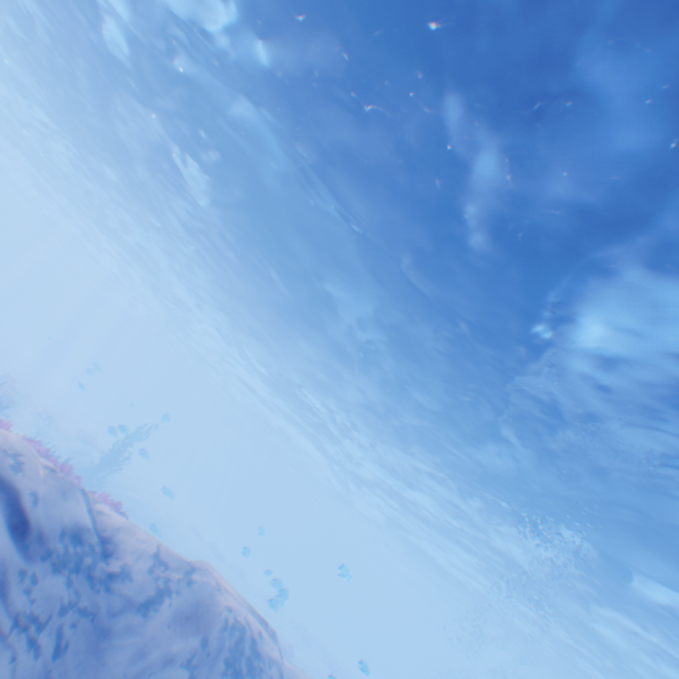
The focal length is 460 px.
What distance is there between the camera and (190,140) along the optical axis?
18.9 metres

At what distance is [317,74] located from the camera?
1167 centimetres

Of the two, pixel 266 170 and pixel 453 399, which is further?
pixel 453 399

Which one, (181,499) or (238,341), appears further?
(181,499)

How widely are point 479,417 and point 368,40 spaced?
13718 mm

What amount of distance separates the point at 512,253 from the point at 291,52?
7626 millimetres

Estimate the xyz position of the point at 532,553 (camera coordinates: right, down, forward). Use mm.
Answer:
(10585, 11634, 24754)

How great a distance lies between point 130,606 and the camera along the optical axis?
6.12 m

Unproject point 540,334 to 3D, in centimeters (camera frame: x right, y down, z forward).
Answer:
(561, -15, 1258)

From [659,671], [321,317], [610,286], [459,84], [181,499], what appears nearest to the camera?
[459,84]

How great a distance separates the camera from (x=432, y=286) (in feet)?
47.6

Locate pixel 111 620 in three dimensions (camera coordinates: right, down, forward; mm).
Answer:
(-2772, 3433, 5791)

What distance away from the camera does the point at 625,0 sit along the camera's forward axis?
21.4 ft

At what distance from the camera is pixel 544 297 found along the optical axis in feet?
37.8

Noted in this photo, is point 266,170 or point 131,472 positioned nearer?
point 266,170

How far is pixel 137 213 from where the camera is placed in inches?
1233

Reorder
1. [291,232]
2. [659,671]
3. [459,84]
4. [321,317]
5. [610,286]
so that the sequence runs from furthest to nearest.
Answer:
[659,671], [321,317], [291,232], [610,286], [459,84]

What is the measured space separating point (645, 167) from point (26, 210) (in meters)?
81.3

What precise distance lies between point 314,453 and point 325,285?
32.0 m

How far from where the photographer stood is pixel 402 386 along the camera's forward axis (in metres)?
21.3

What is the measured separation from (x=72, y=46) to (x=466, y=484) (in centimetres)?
2773

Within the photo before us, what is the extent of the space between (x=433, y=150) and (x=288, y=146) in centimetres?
566

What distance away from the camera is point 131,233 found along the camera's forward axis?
36185 millimetres
